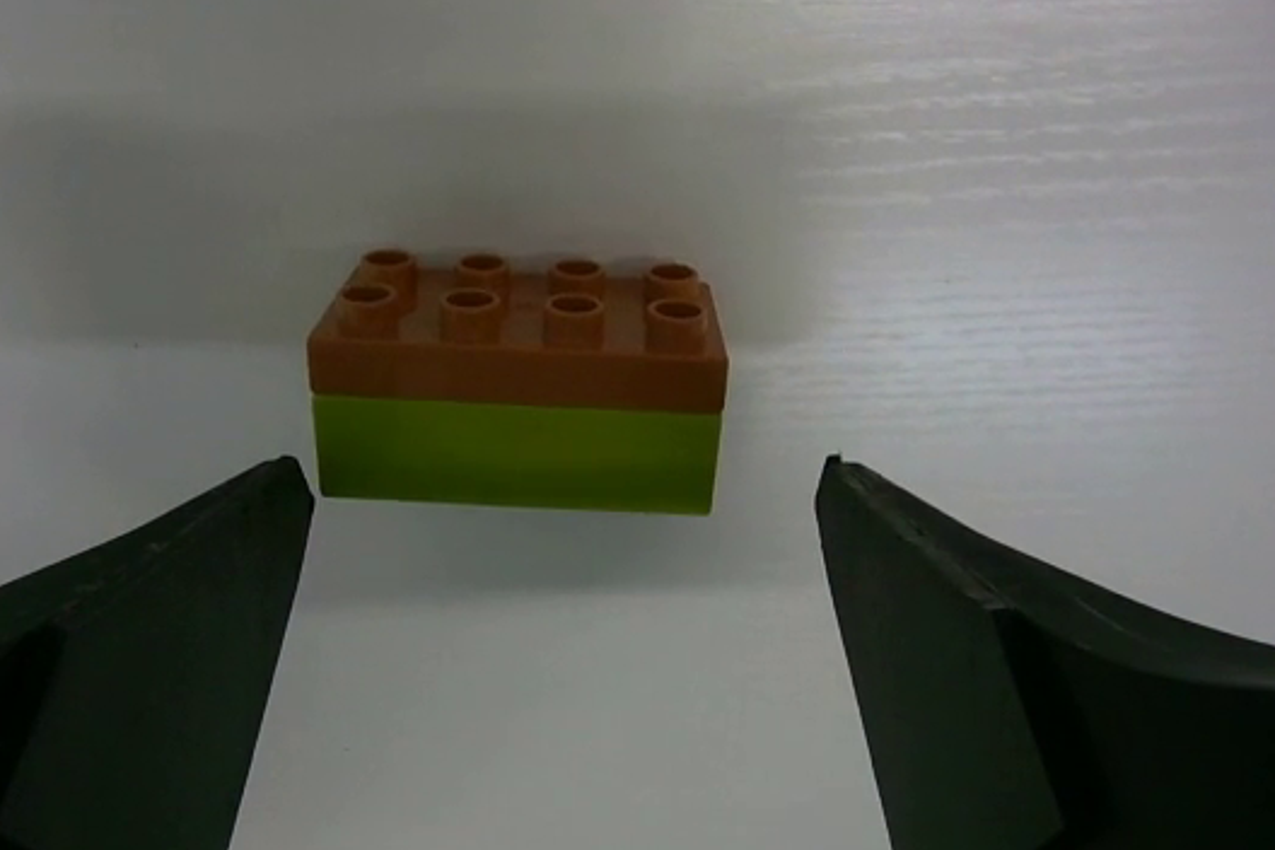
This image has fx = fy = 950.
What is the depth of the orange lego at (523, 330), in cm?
14.9
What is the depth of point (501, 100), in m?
0.16
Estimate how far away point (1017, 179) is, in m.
0.16
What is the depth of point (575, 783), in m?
0.23
